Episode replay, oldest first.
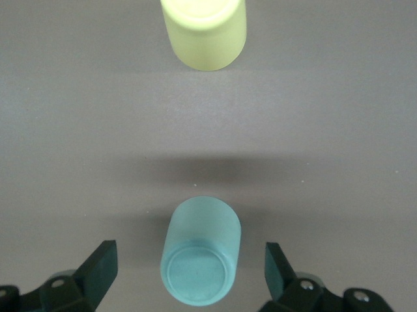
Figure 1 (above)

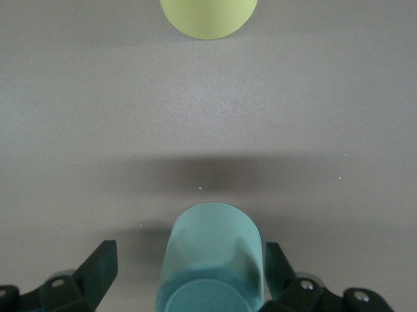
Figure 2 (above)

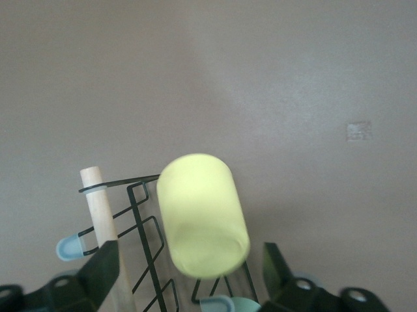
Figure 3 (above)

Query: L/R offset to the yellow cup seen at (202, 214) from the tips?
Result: 0.006 meters right
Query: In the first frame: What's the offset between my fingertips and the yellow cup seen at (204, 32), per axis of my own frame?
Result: 0.007 meters right; 0.144 meters up; 0.026 meters forward
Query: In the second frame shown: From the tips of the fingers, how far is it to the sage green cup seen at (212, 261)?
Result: 0.040 meters
